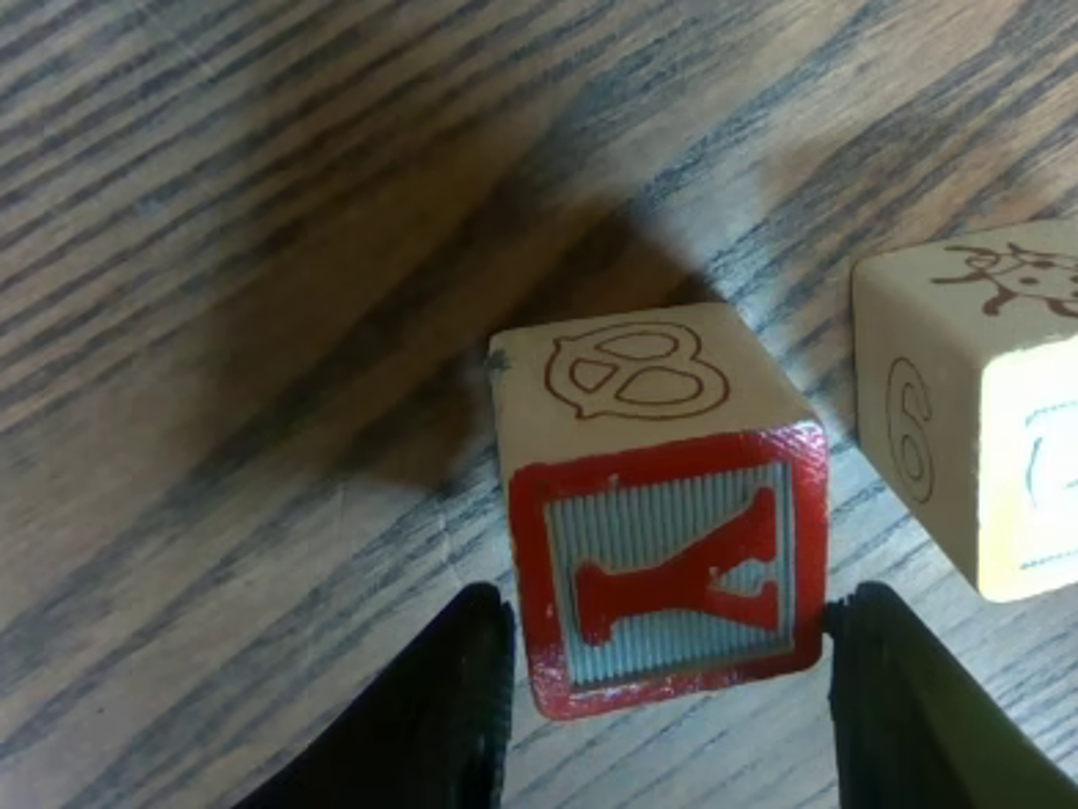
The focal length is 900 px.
The vertical direction in the picture that takes the ladybug drawing to the small wooden block at <664, 438> is down.
Moving the ladybug drawing over to the small wooden block at <664, 438> requires a horizontal shift in the frame to the left.
In this photo, the way the cream-faced block at <1054, 356> must go, left or right, to reach the small wooden block at <664, 438> is left.
